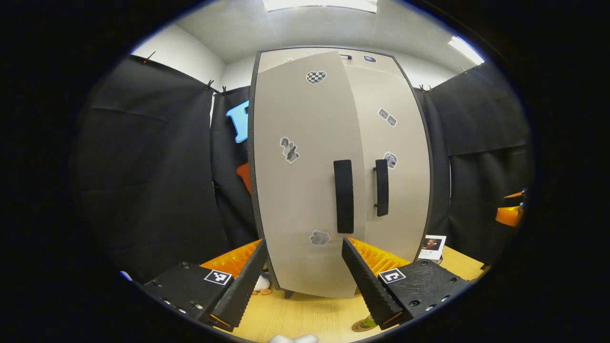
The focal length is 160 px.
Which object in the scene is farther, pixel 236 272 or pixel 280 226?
pixel 280 226

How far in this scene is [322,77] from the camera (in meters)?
0.29

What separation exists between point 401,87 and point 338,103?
0.23 m

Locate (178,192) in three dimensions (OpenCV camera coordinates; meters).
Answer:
(-0.698, 0.113, 0.607)

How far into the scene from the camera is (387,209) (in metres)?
0.26

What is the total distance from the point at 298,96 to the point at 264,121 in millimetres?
106

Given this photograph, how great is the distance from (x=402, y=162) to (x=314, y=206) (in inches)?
9.45

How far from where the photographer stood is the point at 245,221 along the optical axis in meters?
1.01

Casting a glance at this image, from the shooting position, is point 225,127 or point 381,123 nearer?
point 381,123

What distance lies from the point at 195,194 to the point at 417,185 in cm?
103.9

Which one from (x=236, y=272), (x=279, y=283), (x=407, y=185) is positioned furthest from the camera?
(x=279, y=283)

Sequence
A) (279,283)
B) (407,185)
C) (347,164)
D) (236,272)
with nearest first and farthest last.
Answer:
(236,272), (347,164), (407,185), (279,283)

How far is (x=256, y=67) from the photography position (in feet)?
1.16

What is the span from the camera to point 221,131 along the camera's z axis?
0.94m

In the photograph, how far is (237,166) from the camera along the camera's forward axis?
3.222 ft

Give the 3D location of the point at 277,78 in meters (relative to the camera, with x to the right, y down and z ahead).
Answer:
(-0.082, -0.292, 0.331)

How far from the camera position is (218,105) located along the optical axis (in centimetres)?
92.5

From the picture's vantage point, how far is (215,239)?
2.612 ft

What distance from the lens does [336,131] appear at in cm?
29.4

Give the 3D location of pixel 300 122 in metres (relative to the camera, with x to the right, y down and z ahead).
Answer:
(-0.017, -0.128, 0.319)

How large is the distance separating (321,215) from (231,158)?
88.5cm

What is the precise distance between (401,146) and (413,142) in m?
0.05

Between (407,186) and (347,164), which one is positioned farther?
(407,186)
